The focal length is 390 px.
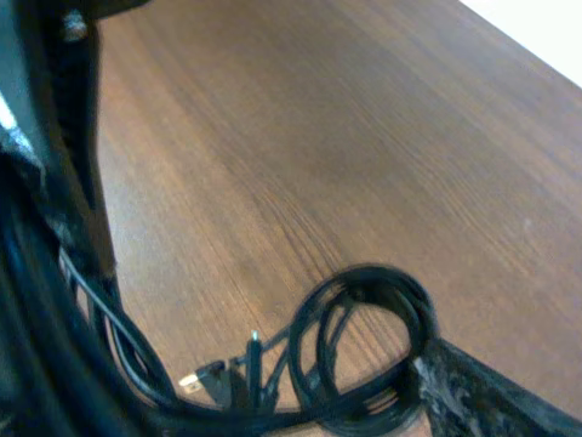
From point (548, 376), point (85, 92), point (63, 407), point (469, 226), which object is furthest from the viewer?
point (469, 226)

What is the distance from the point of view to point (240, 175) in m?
0.457

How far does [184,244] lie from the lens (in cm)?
41.9

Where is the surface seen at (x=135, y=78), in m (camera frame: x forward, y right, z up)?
(0.524, -0.215, 0.193)

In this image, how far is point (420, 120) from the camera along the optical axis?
1.614 ft

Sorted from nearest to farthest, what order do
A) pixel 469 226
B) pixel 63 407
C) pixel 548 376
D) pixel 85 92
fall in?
pixel 63 407 < pixel 85 92 < pixel 548 376 < pixel 469 226

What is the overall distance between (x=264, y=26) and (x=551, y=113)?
38.9 centimetres

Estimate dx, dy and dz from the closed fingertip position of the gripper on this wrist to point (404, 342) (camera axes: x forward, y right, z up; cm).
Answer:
(28.4, 11.4, -8.2)

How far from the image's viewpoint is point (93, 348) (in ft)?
0.225

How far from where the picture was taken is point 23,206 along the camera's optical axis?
0.071 meters

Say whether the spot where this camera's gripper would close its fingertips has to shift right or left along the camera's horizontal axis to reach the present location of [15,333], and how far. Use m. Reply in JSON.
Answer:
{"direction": "left", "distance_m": 0.038}

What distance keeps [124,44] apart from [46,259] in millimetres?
585

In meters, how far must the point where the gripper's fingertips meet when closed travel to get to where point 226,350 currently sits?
0.299

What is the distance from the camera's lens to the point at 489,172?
1.509 ft

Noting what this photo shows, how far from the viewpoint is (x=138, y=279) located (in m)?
0.402

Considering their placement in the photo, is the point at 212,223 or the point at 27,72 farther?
the point at 212,223

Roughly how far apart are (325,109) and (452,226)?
0.205 metres

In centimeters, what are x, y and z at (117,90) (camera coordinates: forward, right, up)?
(51.4, -23.6, 17.4)

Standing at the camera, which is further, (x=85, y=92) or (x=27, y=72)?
(x=85, y=92)

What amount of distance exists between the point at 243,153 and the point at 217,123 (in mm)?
58

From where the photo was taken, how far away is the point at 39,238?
0.232 feet

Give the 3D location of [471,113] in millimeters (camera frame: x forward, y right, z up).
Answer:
(497, 219, 128)

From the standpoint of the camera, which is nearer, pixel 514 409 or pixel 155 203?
pixel 514 409

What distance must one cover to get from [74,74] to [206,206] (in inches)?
13.62

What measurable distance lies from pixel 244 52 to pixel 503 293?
1.420 feet

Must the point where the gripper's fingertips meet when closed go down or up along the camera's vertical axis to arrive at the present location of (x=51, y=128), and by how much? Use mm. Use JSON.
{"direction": "up", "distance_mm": 52}

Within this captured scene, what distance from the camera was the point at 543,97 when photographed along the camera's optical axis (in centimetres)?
50.7
